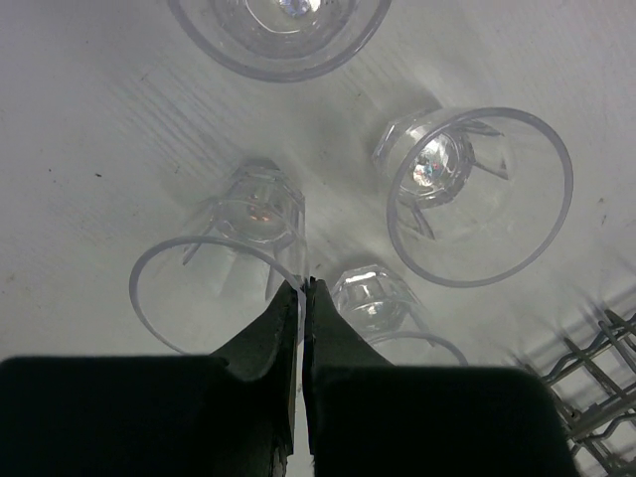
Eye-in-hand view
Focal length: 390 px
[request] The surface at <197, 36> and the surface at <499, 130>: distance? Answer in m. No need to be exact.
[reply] The straight-line distance between the surface at <197, 36> and the surface at <499, 130> is 0.15 meters.
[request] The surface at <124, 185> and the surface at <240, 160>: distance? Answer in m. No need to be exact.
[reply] The straight-line distance between the surface at <124, 185> and the surface at <240, 160> is 0.06 meters.
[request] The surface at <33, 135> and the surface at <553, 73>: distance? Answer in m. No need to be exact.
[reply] The straight-line distance between the surface at <33, 135> and the surface at <553, 73> is 0.24 meters.
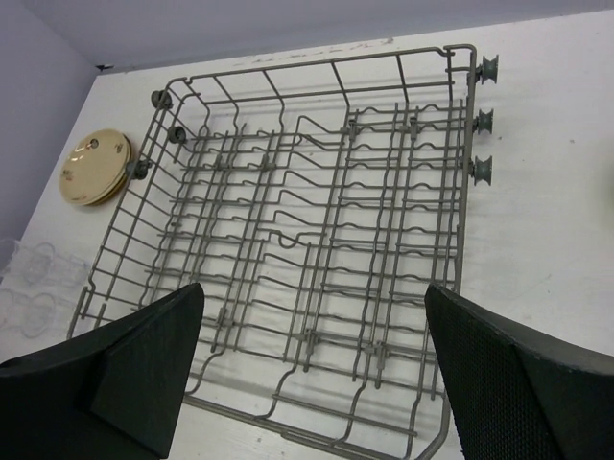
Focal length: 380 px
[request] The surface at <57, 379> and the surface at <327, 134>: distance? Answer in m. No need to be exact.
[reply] The straight-line distance between the surface at <57, 379> and the surface at <327, 134> is 0.51 meters.
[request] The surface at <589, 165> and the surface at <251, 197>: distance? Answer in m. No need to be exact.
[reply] The straight-line distance between the surface at <589, 165> and the surface at <251, 197> is 0.42 meters.
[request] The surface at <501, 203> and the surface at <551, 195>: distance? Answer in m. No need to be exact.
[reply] The straight-line distance between the surface at <501, 203> and the surface at <551, 195> is 0.05 meters.
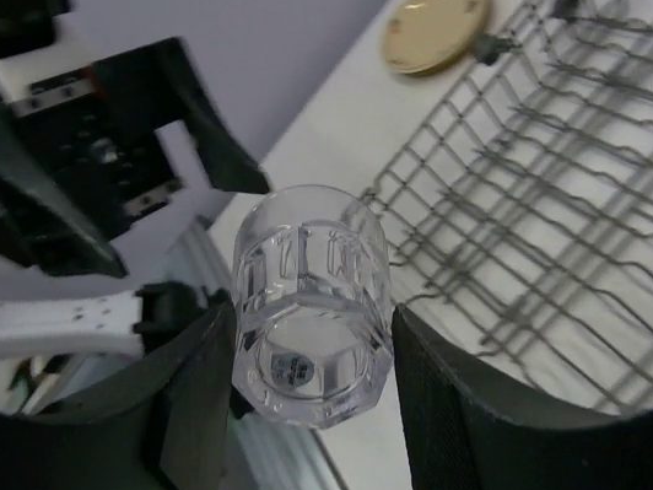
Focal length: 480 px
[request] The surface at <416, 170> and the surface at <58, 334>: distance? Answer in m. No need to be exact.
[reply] The straight-line distance between the surface at <416, 170> and the surface at <58, 334> is 0.45 meters.
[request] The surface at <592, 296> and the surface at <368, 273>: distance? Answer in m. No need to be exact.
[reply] The straight-line distance between the surface at <592, 296> and the surface at <368, 273> is 0.33 meters.
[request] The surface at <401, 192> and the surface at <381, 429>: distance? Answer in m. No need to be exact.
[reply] The straight-line distance between the surface at <401, 192> and the surface at <381, 429> is 0.27 meters.
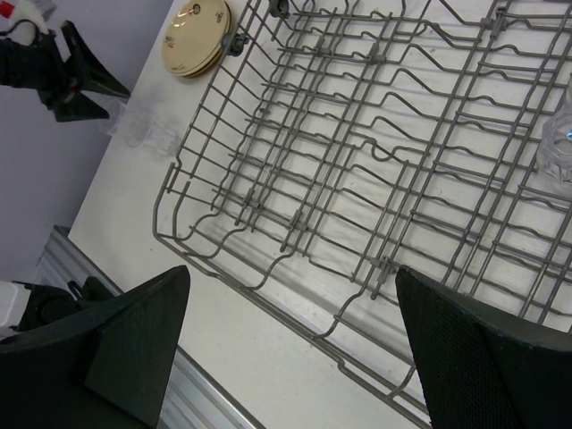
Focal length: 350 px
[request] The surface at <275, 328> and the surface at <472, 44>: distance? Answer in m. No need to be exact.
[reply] The straight-line distance between the surface at <275, 328> and the surface at <472, 44> is 0.40 meters.
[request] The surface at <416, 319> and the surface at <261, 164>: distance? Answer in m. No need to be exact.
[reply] The straight-line distance between the surface at <416, 319> and the surface at <261, 164> is 0.40 meters.
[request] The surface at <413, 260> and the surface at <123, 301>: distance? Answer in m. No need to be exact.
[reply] The straight-line distance between the surface at <413, 260> and the surface at <123, 301> is 0.32 meters.
